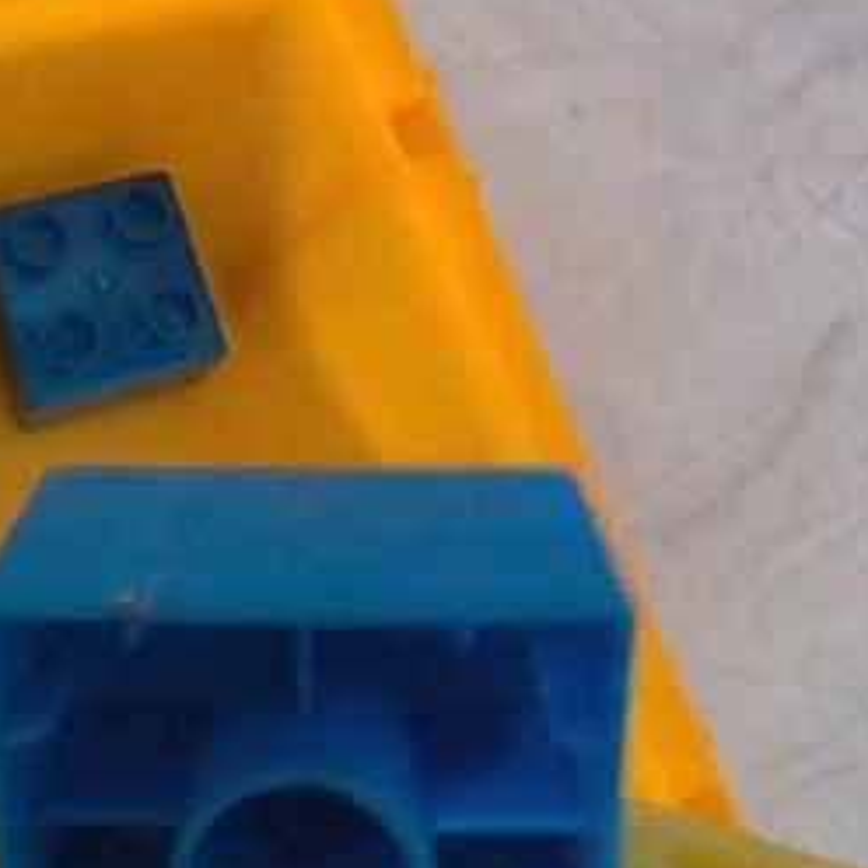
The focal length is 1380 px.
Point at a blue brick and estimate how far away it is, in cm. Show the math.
Position in the image: (96, 281)
Opposite edges: (70, 195), (127, 397)
Size in pixels = √((127 − 70)² + (397 − 195)²) = 210 px
Real size ≈ 3.1 cm
Depth = focal length × real size ÷ size in pixels = 1380 × 3.1 ÷ 210 = 20.4 cm
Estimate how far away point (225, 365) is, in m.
0.229
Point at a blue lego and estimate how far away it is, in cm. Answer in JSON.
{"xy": [299, 715], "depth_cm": 7.1}
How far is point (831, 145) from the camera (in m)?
0.286
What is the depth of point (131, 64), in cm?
17.2
